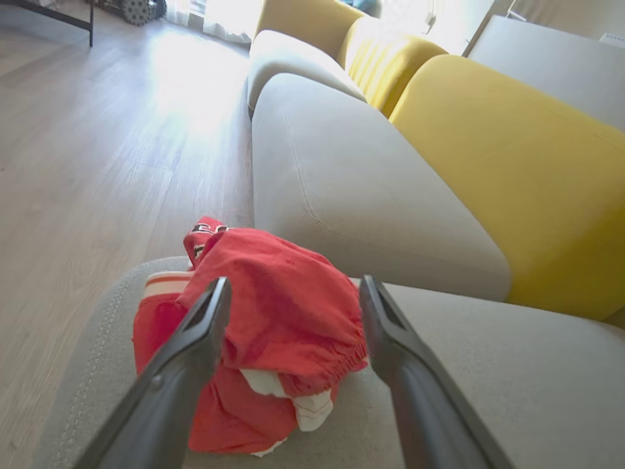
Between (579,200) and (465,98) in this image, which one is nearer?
(579,200)

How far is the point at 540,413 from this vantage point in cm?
41.8

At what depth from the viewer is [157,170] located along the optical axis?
3.667 ft

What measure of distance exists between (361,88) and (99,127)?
4.516 feet

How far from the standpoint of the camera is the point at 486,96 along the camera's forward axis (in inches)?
42.57

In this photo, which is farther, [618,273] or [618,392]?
[618,273]

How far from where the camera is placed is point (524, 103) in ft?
3.192

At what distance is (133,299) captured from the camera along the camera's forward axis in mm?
344

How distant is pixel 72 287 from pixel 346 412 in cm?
66.7

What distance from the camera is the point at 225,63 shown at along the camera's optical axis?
8.393ft

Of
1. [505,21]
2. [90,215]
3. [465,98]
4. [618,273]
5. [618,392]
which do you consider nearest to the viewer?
[618,392]

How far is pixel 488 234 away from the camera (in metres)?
0.889

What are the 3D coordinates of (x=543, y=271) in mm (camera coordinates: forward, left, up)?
(757, -518, -84)

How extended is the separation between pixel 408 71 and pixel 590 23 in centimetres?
75.5

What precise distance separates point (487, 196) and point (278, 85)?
848 mm

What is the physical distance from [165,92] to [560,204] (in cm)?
174.7

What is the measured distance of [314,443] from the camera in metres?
0.273

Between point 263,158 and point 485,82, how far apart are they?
80.4 cm

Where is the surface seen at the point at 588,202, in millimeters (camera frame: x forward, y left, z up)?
(725, -592, 68)

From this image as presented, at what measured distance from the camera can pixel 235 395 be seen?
8.27 inches

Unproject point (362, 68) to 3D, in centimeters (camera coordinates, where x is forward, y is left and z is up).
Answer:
(195.5, -29.8, 99.5)

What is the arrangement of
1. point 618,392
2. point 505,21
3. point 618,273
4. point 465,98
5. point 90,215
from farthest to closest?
point 505,21, point 465,98, point 90,215, point 618,273, point 618,392

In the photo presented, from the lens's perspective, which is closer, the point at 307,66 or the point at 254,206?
the point at 254,206
